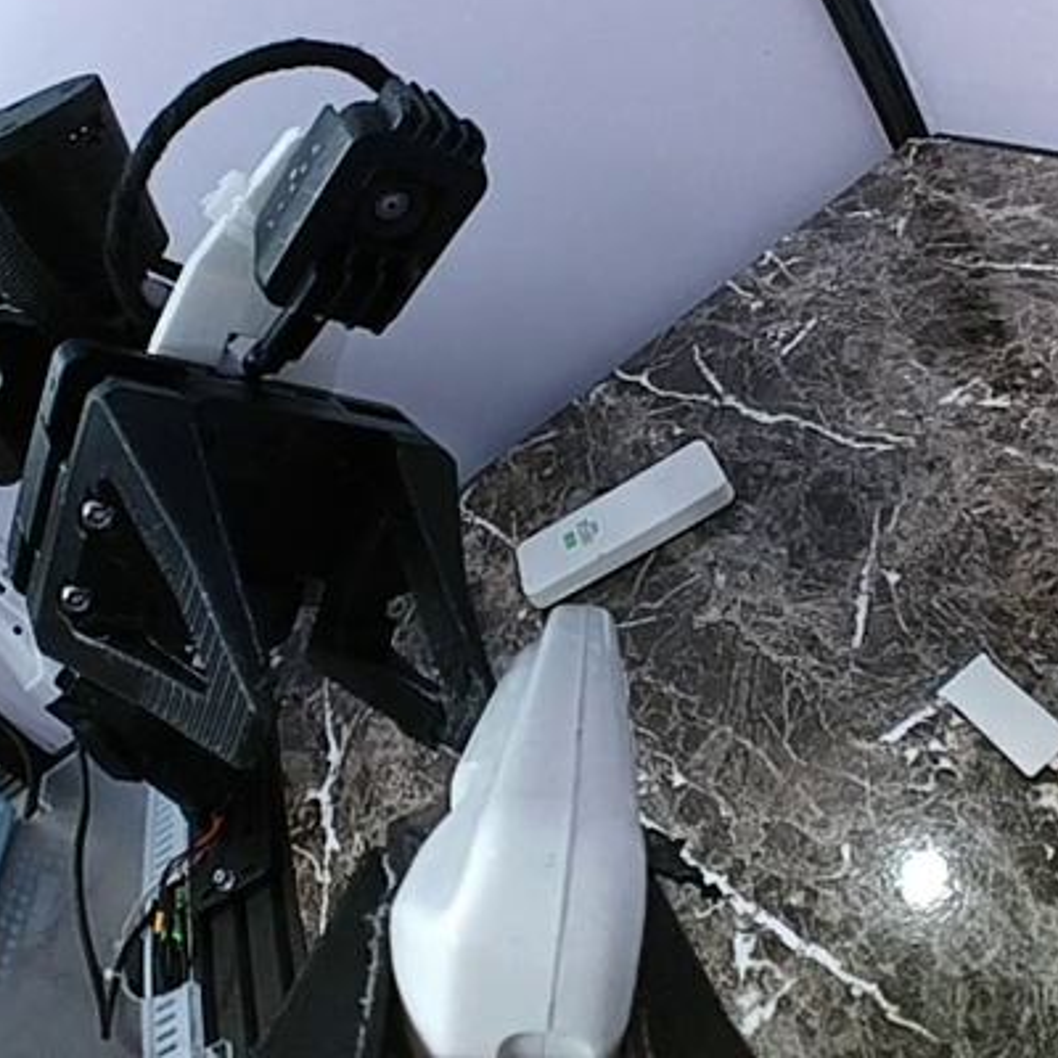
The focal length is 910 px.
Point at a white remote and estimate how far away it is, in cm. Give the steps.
Position in the image: (678, 490)
Endpoints: (522, 583), (718, 469)
Apparent size = sqrt((718 - 522)^2 + (583 - 469)^2) = 227 px
Real size ≈ 13.6 cm
Depth = focal length * real size / apparent size = 910 * 13.6 / 227 = 54.5 cm
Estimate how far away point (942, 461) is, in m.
0.434
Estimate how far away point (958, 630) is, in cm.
35.5
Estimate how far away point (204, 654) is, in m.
0.151
